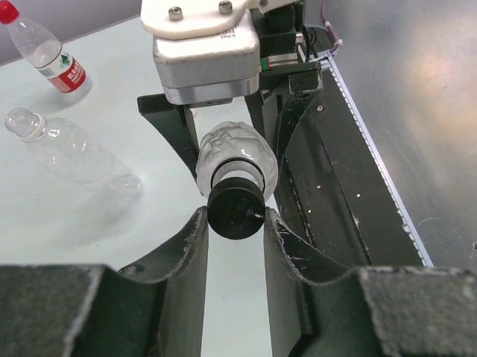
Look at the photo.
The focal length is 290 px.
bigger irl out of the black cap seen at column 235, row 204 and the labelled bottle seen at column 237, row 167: the labelled bottle
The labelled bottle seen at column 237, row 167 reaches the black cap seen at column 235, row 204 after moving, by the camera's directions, 0.0 centimeters to the left, 2.0 centimeters down and 2.9 centimeters back.
